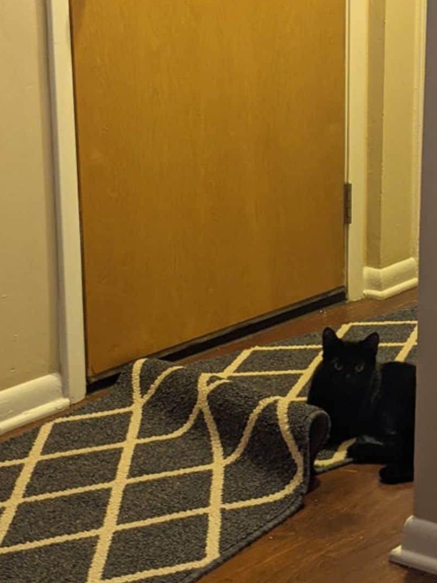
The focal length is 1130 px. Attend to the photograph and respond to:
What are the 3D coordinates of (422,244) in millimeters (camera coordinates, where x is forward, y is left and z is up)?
(1725, -314, 73)

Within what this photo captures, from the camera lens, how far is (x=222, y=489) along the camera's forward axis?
2130mm

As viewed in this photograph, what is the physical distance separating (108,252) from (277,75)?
29.8 inches

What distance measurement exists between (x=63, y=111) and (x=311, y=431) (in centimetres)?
91

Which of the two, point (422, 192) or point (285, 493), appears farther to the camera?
point (285, 493)

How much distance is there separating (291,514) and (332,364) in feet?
1.28

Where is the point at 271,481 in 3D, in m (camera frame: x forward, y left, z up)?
(2.14, -0.10, -0.36)

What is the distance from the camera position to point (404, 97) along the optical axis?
3.45m

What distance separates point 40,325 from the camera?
256 centimetres

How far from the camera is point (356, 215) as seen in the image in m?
3.42

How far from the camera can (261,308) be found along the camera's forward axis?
3147mm

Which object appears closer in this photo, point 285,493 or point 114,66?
point 285,493

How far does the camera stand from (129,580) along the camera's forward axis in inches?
71.7

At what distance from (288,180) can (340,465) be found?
113 cm

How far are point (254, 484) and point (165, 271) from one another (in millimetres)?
829

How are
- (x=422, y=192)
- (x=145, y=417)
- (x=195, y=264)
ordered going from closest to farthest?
(x=422, y=192)
(x=145, y=417)
(x=195, y=264)

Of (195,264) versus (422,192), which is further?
(195,264)

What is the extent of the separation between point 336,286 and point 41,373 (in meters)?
1.14

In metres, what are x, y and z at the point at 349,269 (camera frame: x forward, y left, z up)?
(3.43, -0.40, 0.07)

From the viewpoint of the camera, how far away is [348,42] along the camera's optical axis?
327cm

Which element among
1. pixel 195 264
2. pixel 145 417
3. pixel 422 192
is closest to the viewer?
pixel 422 192

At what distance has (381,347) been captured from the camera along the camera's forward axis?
2919 mm

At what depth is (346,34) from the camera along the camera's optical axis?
3.26 metres
